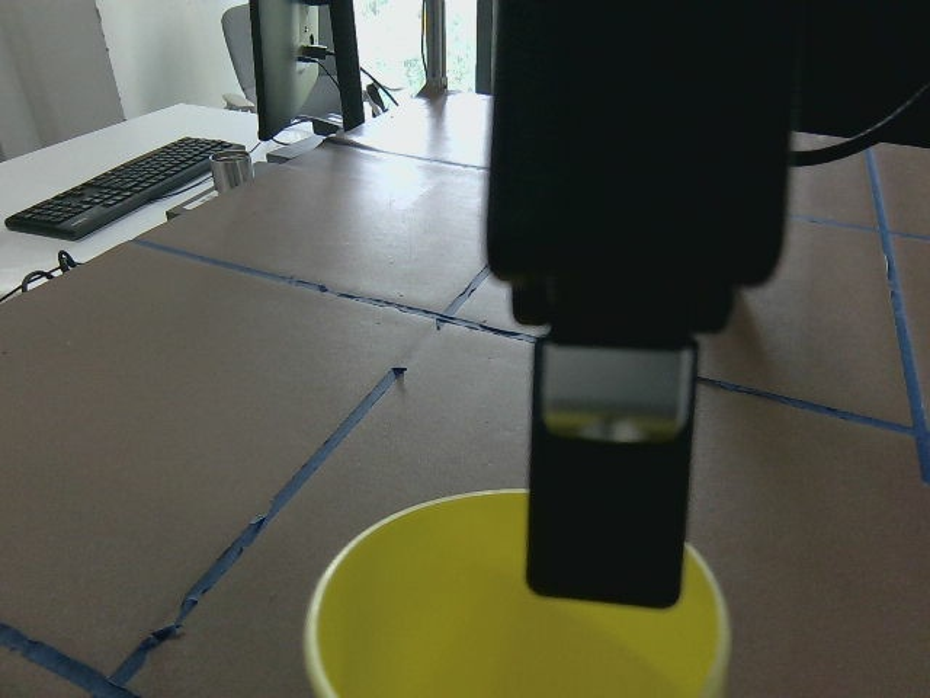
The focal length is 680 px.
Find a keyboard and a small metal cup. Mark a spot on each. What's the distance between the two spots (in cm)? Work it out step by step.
Keyboard: pixel (92, 204), depth ≈ 104.4 cm
Small metal cup: pixel (230, 166), depth ≈ 93.8 cm
Gap in the image plane ≈ 25.3 cm
Depth gap = 104.4 − 93.8 = 10.6 cm
Straight-line distance = √(gap in the image plane² + depth gap²) = √(25.3² + 10.6²) = 27.4 cm
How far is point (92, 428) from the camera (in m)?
0.502
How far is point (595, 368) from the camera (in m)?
0.098
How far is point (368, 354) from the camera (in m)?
0.586
